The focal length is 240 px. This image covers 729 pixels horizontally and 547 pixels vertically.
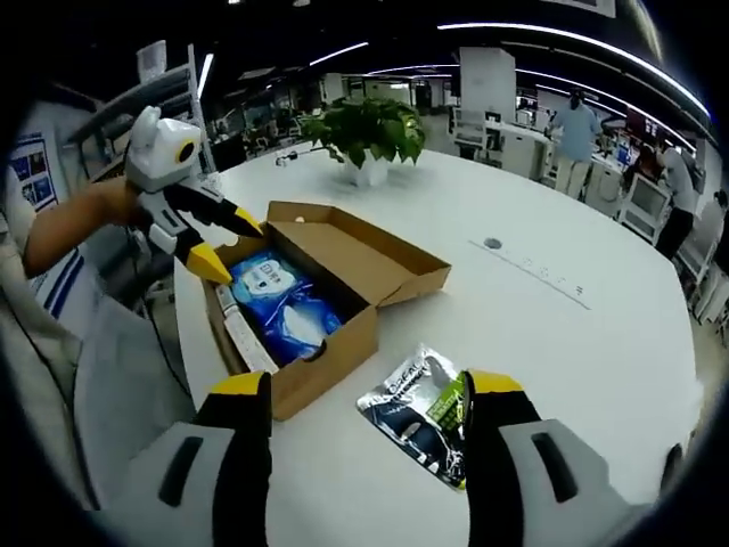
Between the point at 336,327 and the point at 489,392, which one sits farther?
the point at 336,327

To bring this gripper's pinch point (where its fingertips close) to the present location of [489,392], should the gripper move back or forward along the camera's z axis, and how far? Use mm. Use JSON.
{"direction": "back", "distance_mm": 54}

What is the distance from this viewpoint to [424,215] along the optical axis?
0.56m

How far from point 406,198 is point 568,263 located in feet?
1.49

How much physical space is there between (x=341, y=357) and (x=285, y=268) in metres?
0.20

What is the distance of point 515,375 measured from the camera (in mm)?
240

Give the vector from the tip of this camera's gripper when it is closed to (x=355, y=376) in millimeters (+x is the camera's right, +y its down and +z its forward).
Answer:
(-23, 76, 145)

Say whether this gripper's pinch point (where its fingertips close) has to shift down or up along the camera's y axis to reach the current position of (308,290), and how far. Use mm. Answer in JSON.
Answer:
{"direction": "up", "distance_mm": 26}

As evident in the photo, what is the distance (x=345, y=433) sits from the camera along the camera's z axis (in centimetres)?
21.8

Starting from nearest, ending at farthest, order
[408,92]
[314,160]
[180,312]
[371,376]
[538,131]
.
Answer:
[371,376] < [180,312] < [314,160] < [538,131] < [408,92]

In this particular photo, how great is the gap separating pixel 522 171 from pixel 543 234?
103.98 inches

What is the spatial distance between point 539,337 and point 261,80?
22.697 ft

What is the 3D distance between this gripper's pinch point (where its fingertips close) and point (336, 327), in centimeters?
15.4

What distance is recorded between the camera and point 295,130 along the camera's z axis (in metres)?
4.67

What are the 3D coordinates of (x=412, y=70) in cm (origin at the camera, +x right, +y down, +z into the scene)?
(115.6, -488.2, 429.4)

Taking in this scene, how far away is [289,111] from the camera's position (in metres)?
4.89

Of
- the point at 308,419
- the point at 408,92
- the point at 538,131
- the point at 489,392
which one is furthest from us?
the point at 408,92

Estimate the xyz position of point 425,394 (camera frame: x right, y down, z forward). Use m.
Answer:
(0.068, 0.143, 0.241)

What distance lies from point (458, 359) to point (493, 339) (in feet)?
0.21

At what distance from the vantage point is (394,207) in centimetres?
59.9

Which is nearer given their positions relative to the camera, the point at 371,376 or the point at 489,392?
the point at 489,392

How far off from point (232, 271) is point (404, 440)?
0.39m

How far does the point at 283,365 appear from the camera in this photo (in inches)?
9.47

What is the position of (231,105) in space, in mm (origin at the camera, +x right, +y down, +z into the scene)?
(-3352, -4110, 4272)

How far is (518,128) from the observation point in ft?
7.87

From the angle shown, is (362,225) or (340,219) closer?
(362,225)

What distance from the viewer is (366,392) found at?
255 mm
